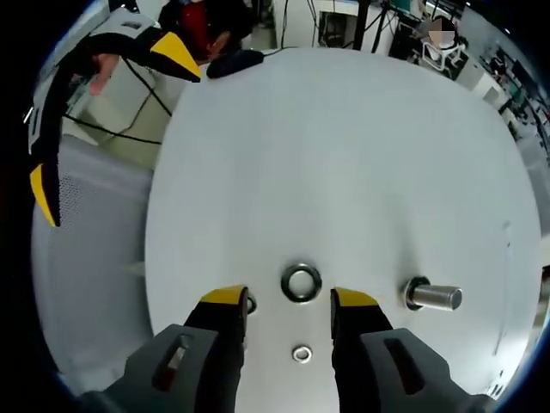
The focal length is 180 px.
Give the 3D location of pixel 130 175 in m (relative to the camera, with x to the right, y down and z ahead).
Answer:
(-0.195, -0.046, 0.173)

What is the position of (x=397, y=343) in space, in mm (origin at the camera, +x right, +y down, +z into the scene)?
(44, 51, 45)

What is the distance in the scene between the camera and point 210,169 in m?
0.19

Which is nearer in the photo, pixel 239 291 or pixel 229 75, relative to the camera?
pixel 239 291

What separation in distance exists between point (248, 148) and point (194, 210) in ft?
0.29

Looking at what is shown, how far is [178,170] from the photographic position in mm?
193

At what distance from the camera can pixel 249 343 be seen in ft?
0.43

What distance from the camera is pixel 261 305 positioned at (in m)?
0.14

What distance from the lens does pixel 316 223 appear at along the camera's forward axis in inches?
6.38

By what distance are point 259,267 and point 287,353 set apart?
0.283 feet

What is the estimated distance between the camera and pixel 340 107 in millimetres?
205

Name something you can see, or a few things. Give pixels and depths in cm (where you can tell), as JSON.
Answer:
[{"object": "large washer", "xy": [302, 283], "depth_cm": 14.7}, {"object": "upright bolt", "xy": [434, 297]}]

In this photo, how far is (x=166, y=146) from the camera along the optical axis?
0.684 ft

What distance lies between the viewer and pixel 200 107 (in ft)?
0.74

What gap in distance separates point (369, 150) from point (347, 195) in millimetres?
66

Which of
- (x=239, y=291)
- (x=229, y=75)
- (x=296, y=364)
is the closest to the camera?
(x=239, y=291)

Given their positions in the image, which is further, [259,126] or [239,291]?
[259,126]

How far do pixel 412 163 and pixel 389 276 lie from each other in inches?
5.40
